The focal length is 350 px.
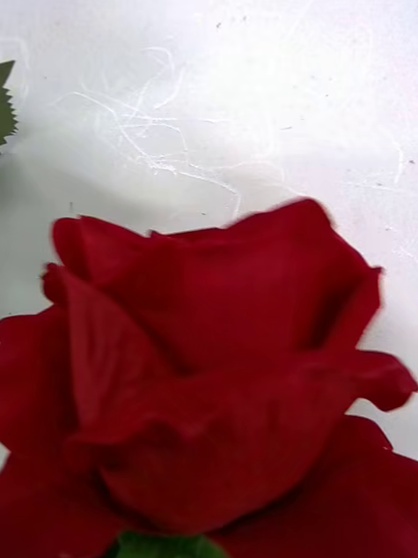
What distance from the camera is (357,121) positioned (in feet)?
0.327

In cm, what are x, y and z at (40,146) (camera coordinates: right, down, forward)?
(-5.9, -4.7, 12.1)

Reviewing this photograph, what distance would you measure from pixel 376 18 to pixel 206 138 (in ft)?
0.191

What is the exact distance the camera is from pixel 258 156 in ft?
0.345

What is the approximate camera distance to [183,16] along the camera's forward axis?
0.365 ft

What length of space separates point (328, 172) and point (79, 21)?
0.330 feet

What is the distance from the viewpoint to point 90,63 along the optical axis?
118mm

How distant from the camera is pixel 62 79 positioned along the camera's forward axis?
0.120 meters

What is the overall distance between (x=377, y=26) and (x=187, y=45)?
0.056 metres

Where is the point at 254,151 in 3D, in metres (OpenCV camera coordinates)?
(0.014, -0.039, 0.106)

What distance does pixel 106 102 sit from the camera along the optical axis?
0.381ft

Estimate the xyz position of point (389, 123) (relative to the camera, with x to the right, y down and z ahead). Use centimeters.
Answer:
(5.1, -4.4, 9.8)

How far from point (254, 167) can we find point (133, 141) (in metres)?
0.041

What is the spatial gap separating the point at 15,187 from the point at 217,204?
7.4cm

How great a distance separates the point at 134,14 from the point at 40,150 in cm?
5.5

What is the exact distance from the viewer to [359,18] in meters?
0.100

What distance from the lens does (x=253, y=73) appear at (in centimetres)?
10.6

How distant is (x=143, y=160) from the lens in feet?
0.370
